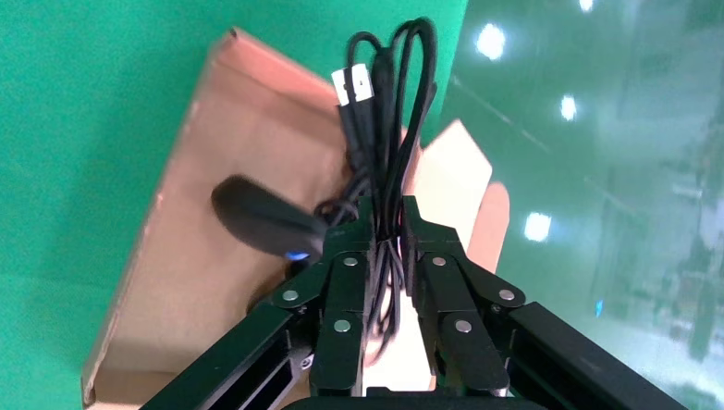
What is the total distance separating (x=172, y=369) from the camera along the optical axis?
0.967ft

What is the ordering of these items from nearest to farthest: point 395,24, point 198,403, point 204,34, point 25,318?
point 198,403
point 25,318
point 204,34
point 395,24

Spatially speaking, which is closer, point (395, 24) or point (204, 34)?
point (204, 34)

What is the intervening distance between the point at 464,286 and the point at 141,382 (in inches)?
10.47

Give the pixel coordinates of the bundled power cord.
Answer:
(389,120)

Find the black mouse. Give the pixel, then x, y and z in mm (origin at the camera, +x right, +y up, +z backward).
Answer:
(264, 217), at (-68, -9, -284)

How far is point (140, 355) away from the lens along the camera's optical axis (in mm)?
281

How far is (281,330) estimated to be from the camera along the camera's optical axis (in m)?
0.09

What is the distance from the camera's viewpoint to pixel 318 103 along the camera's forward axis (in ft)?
1.12

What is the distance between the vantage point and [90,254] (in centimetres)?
26.2

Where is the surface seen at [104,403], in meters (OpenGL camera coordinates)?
(-0.157, -0.121, -0.243)

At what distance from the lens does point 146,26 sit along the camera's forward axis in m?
0.28

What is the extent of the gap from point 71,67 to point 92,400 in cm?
20.6

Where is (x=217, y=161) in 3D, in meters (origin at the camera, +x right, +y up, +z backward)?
(-0.109, 0.033, -0.306)

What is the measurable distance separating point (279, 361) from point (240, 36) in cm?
24.0

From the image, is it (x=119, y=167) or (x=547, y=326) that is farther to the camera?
(x=119, y=167)

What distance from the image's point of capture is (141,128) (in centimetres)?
27.7

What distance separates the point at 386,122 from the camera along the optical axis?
14.4cm

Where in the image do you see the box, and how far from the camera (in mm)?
(193, 297), 300 mm

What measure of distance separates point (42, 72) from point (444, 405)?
296 millimetres
